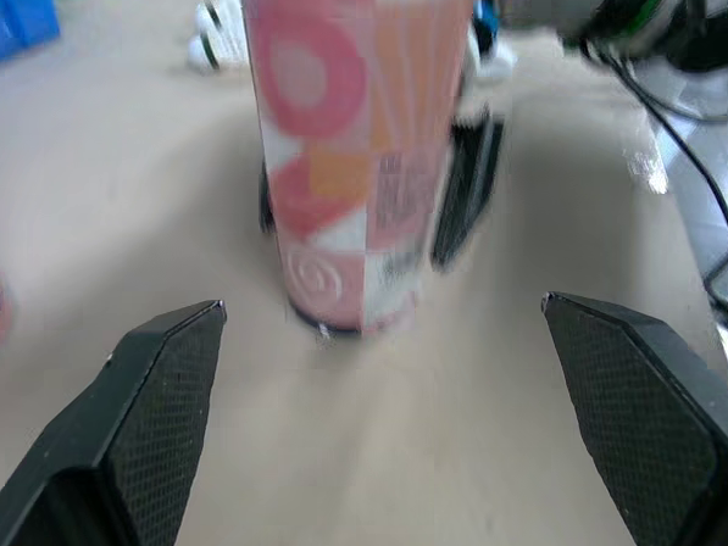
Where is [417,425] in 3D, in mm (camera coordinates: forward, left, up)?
(186, -21, -59)

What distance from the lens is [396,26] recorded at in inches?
4.78

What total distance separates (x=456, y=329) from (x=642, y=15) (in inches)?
9.02

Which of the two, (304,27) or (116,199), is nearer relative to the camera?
(304,27)

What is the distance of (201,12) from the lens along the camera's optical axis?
1.399ft

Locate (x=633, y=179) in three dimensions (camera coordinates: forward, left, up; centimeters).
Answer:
(31.0, -17.5, 6.1)

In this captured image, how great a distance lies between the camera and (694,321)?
0.755 feet

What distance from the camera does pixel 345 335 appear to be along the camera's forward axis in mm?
213

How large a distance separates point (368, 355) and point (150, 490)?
14.8cm

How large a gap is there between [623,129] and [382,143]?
0.947ft

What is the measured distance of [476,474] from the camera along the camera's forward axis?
17.2 centimetres

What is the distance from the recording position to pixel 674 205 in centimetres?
29.4

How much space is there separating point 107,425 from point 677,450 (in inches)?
2.88

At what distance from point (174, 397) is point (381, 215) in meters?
0.11

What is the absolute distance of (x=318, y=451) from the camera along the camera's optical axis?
0.18 m

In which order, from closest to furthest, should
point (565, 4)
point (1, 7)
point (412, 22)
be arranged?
point (412, 22) < point (565, 4) < point (1, 7)

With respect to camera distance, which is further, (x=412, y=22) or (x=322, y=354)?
(x=322, y=354)

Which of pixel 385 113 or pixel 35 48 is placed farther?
pixel 35 48

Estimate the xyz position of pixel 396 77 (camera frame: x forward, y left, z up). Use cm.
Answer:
(13.1, -0.9, 5.4)

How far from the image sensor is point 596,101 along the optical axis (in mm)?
383

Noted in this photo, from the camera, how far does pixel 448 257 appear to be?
0.18m

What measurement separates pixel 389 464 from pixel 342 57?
0.452 ft

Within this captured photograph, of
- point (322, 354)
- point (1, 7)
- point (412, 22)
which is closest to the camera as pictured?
point (412, 22)
